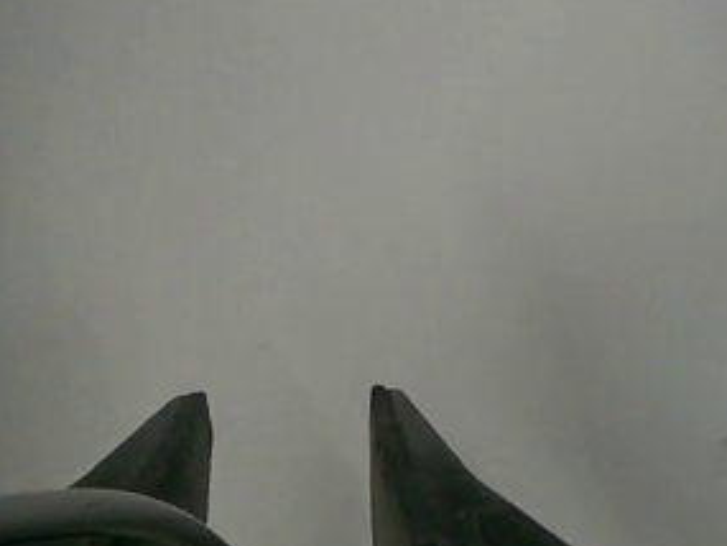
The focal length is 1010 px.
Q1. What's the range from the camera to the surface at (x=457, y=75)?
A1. 244 millimeters

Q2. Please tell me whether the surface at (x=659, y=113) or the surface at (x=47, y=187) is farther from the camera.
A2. the surface at (x=47, y=187)

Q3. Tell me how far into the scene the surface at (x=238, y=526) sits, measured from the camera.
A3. 251 millimeters

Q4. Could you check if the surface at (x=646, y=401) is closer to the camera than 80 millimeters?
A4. no

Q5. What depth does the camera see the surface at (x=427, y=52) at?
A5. 251 millimeters

